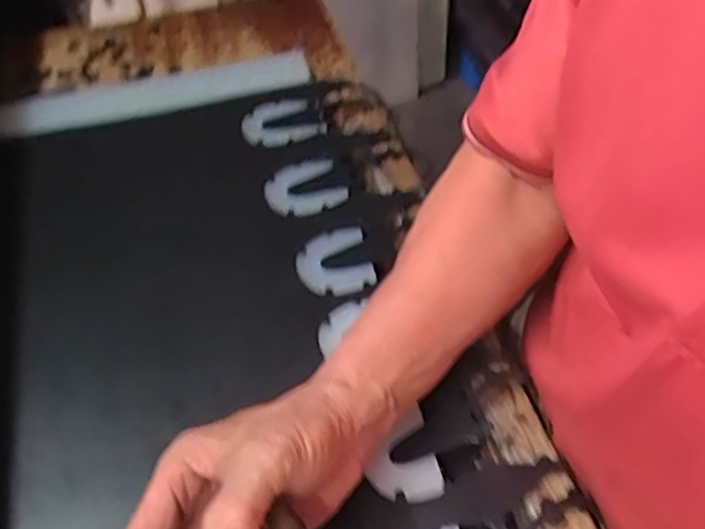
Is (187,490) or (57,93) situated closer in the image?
(187,490)

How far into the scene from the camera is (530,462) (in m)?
0.409

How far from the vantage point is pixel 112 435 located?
43.6 cm

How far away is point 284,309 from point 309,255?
48mm

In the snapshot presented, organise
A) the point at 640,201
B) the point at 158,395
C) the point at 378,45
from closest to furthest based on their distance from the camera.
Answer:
the point at 640,201
the point at 158,395
the point at 378,45

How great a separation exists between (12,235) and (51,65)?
0.265 m

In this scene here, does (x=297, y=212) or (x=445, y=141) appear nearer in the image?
(x=297, y=212)

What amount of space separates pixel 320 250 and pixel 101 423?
193 millimetres

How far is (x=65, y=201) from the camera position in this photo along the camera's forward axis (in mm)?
578

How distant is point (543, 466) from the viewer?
403 millimetres

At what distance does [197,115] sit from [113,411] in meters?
0.309

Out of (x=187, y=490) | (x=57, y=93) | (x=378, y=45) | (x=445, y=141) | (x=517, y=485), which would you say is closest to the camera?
(x=187, y=490)

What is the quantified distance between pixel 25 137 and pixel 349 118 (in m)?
0.296

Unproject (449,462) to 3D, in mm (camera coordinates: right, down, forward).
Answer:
(57, 116, 409)

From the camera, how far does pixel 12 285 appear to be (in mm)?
541

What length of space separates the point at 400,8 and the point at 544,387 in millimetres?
1578

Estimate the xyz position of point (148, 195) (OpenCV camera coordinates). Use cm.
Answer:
(-17.5, -5.9, 59.3)

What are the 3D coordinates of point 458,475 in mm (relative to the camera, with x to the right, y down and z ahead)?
(62, 123, 406)

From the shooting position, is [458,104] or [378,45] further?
[458,104]

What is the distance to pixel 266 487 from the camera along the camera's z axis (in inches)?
11.70

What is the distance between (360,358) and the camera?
1.223 feet

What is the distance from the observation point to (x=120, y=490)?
0.425m

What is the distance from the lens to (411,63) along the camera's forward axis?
1929mm
